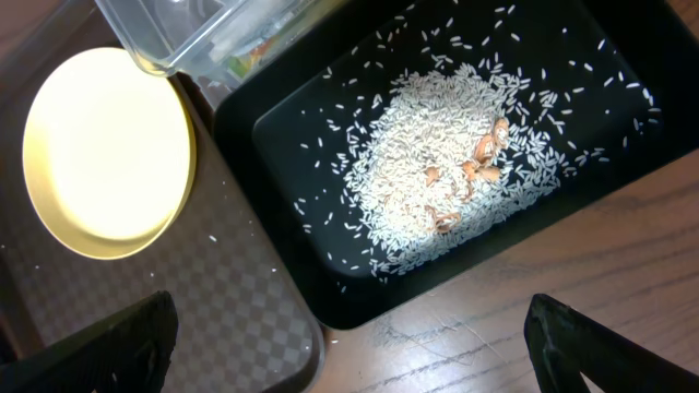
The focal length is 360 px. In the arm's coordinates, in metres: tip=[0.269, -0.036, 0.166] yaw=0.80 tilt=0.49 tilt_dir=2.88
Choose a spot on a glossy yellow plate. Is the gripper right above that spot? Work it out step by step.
Glossy yellow plate: at (107, 154)
Spot straight below the gripper: (406, 241)
Error right in the picture: about -0.276 m
Error up in the picture: about 0.072 m
Picture right, in the arm's axes = (cos(yaw), sin(yaw)) = (cos(0.80), sin(0.80)) = (0.697, 0.717)
Picture up, in the arm's axes = (-sin(yaw), cos(yaw)) = (-0.717, 0.697)
Move = error right * picture right + error up * picture up = -0.276 * (0.697, 0.717) + 0.072 * (-0.717, 0.697) = (-0.244, -0.148) m
Target = tip + move = (0.269, -0.036) + (-0.244, -0.148) = (0.025, -0.184) m
Distance to move = sqrt((-0.244)^2 + (-0.148)^2) = 0.285 m
Lined up (within 0.02 m)? 0.285 >= 0.02, so no
